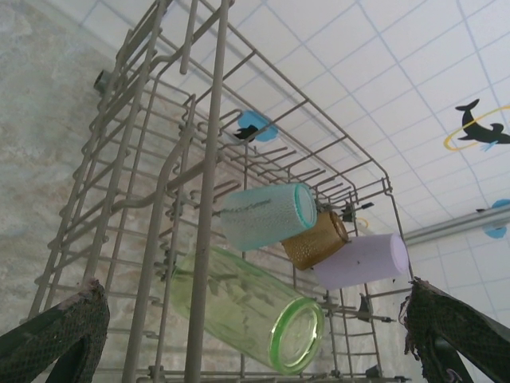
> If I want the jaws centered on the racked green cup @ (x=239, y=303) vertically in the wrist view, how far up or down do I go? In millimetres, please. Tell me briefly.
Go 130mm down.
> How far is the racked green cup @ (x=239, y=303) laterally from where the fingertips are? In millimetres, please. Tell me briefly.
My estimate is 14mm left.
> What is the forward (approach-axis) distance from the jaw tips to the racked green cup @ (x=239, y=303)? In millimetres, please. Tell me briefly.
Estimated 120mm.
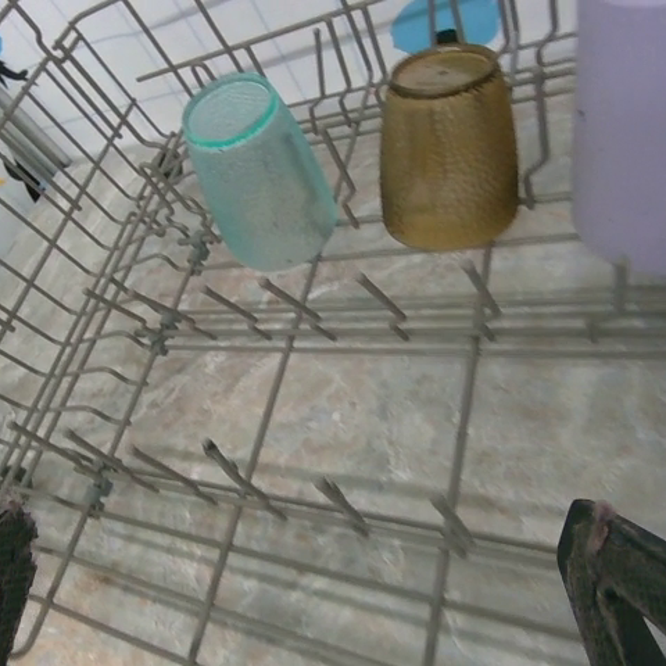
> If I want the jaws centered on the lavender cup @ (x=647, y=132) vertically in the wrist view, how far up or down do I go? In millimetres, please. Tell me briefly.
Go 54mm up.
> How far is the lavender cup @ (x=647, y=132) laterally from where the fingertips are? In millimetres, please. Tell me briefly.
My estimate is 121mm right.
> What is the forward (approach-axis) distance from the jaw tips to the lavender cup @ (x=647, y=132)? In millimetres, please. Tell me briefly.
Estimated 127mm.
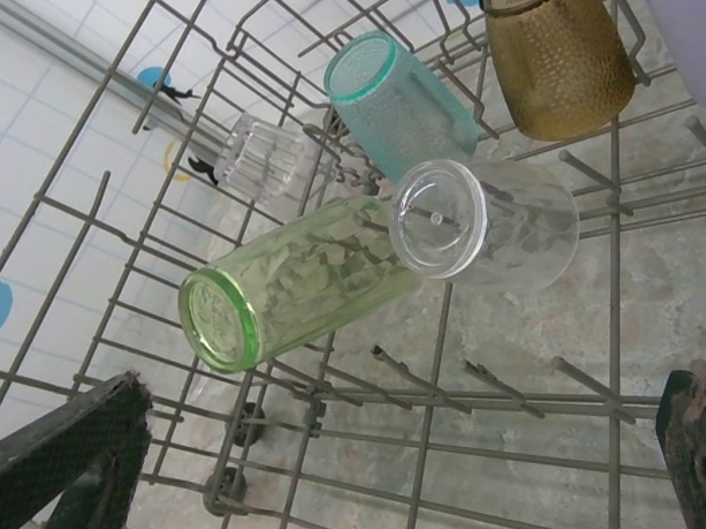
> If I want the jaws centered on the amber cup @ (x=554, y=47) vertically in the wrist view, how far up or down do I go? In millimetres, please. Tell me briefly.
Go 28mm up.
> How far is the teal cup @ (x=393, y=101) laterally from where the fingertips are? In millimetres, please. Tell me briefly.
My estimate is 4mm left.
> What is the forward (approach-axis) distance from the jaw tips to the teal cup @ (x=393, y=101)? In millimetres, please. Tell me briefly.
Estimated 256mm.
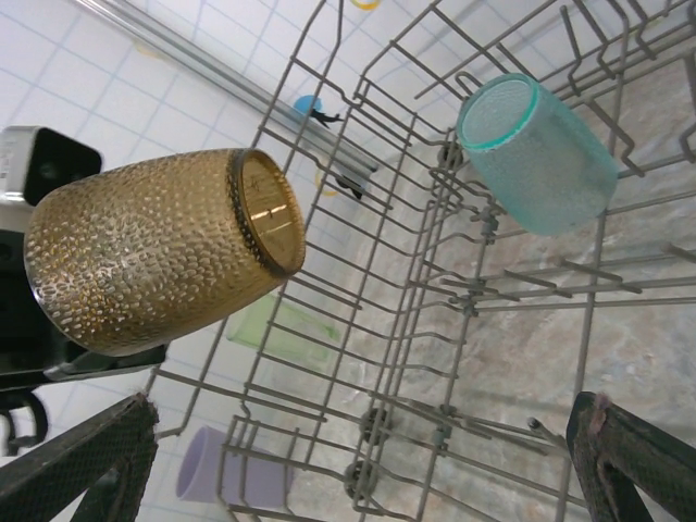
> If I want the jaws centered on the teal cup @ (x=538, y=152) vertically in the wrist view, how far up or down do I go? In millimetres, please. Tell me briefly.
Go 20mm up.
> How far is the teal cup @ (x=538, y=152) laterally from where the fingertips are? In millimetres, please. Tell me briefly.
My estimate is 108mm right.
> What is the forward (approach-axis) distance from the jaw tips to the teal cup @ (x=538, y=152)? In millimetres, please. Tell me briefly.
Estimated 190mm.
